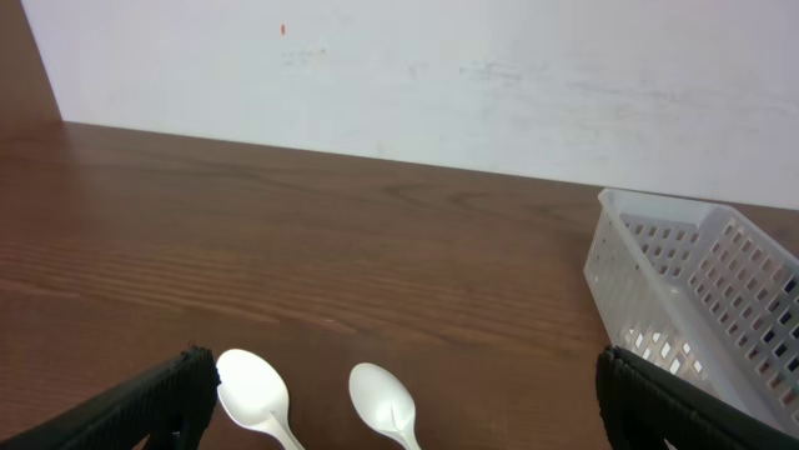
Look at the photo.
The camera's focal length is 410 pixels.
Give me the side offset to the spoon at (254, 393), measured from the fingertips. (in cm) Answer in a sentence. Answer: With respect to the gripper tips, the lateral displacement of the spoon at (254, 393) is 9.4 centimetres to the left.
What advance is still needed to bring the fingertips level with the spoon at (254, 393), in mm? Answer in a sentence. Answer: Along the tool axis, the spoon at (254, 393) sits beyond the tool tip by 114 millimetres.
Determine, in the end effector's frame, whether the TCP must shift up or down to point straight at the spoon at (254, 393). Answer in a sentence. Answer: For pointing at the spoon at (254, 393), the required vertical shift in the gripper's frame is down.
